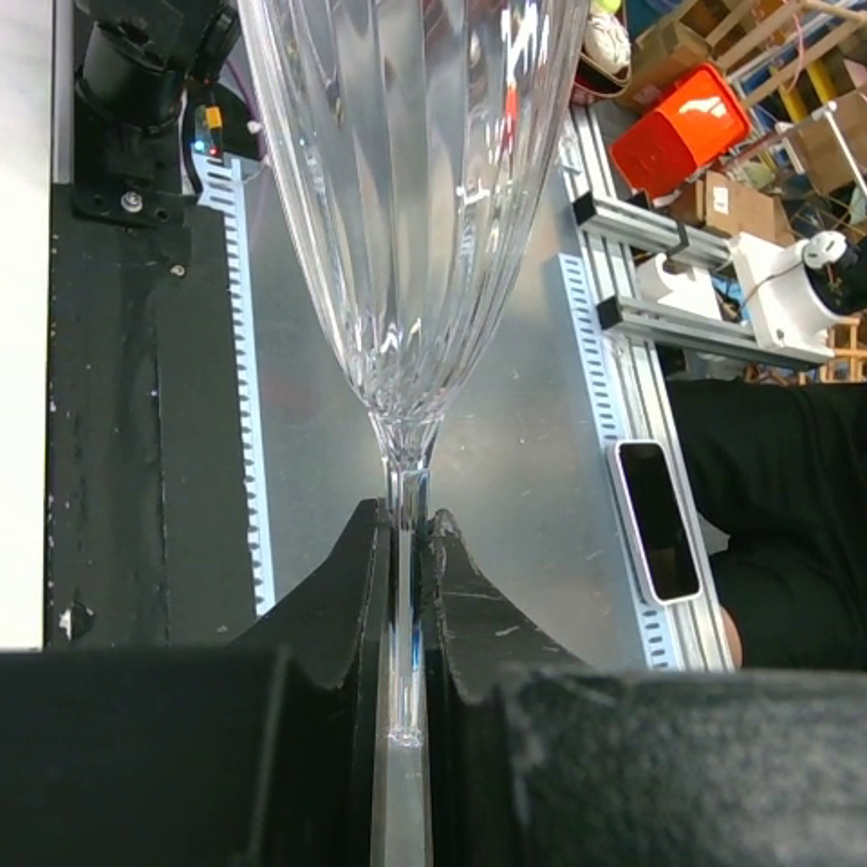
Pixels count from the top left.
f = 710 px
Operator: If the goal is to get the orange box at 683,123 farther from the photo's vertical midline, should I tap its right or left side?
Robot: Left.
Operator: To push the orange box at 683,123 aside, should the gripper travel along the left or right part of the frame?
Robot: Right.
